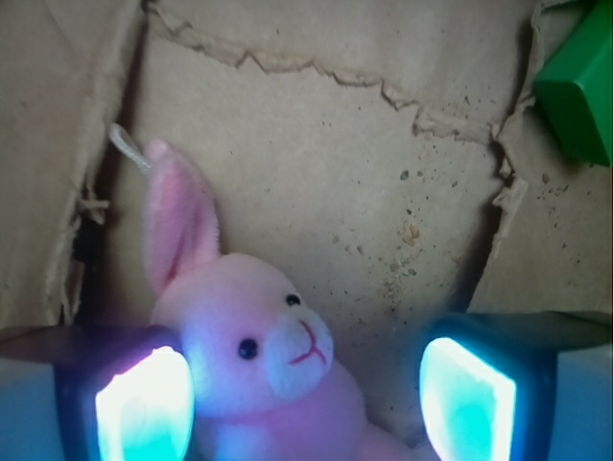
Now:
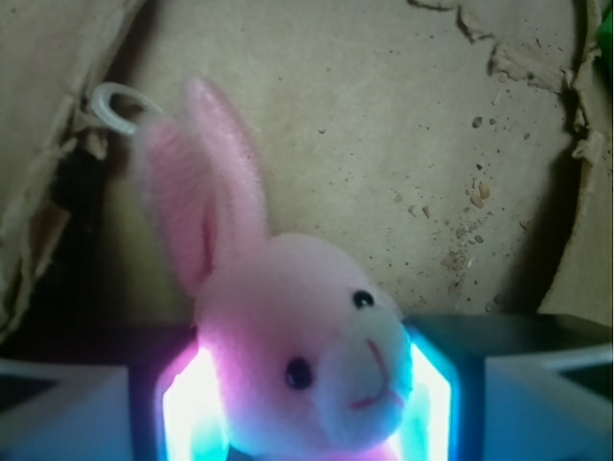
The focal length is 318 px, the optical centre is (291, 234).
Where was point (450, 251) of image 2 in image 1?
[385, 282]
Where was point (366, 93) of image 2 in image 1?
[304, 158]
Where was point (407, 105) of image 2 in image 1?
[339, 165]
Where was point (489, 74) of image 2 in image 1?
[415, 134]
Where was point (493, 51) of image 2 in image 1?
[417, 115]
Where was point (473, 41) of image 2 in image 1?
[397, 109]
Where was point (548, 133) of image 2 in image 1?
[476, 178]
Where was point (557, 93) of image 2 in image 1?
[486, 144]
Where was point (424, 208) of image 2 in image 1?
[358, 247]
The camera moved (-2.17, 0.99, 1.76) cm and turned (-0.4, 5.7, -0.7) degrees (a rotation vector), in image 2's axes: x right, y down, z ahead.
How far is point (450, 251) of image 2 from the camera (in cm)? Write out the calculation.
Match in image 1: (385, 282)
Lens distortion: small
Without the rotation = (385, 282) rotated by (0.4, -5.7, 0.7) degrees = (351, 280)
Disparity in x = 351 - 450 = -99 px
Pixels from centre = 351 - 291 = 60 px
Depth = (focal length × move right - pixels from centre × move ahead) / disparity = (318 × (-2.17) - 60 × 1.76) / (-99) = (-690.06 - 105.6) / (-99) = -795.66 / (-99) = 8.0 cm
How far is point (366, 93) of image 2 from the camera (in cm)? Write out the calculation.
Match in image 1: (304, 158)
Lens distortion: small
Without the rotation = (304, 158) rotated by (0.4, -5.7, 0.7) degrees = (273, 156)
Disparity in x = 273 - 366 = -93 px
Pixels from centre = 273 - 291 = -18 px
Depth = (focal length × move right - pixels from centre × move ahead) / disparity = (318 × (-2.17) - (-18) × 1.76) / (-93) = (-690.06 - (-31.68)) / (-93) = -658.38 / (-93) = 7.1 cm
